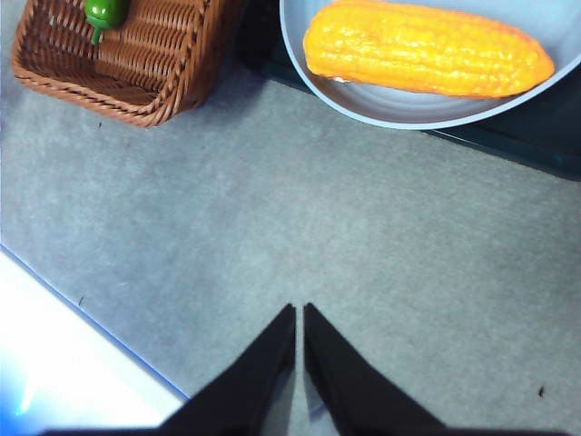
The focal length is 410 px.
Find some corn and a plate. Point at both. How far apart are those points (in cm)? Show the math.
Corn: pixel (412, 47), depth ≈ 21.5 cm
Plate: pixel (551, 22), depth ≈ 22.3 cm
Gap in the image plane ≈ 8.1 cm
Depth gap = 22.3 - 21.5 = 0.8 cm
Total distance = sqrt(gap in the image plane^2 + depth gap^2) = sqrt(8.1^2 + 0.8^2) = 8.1 cm
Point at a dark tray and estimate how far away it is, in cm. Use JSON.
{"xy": [537, 133], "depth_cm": 22.6}
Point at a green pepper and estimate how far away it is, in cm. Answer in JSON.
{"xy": [105, 14], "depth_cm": 33.8}
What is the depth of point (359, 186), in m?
0.267
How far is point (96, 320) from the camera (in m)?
0.345
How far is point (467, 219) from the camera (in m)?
0.238
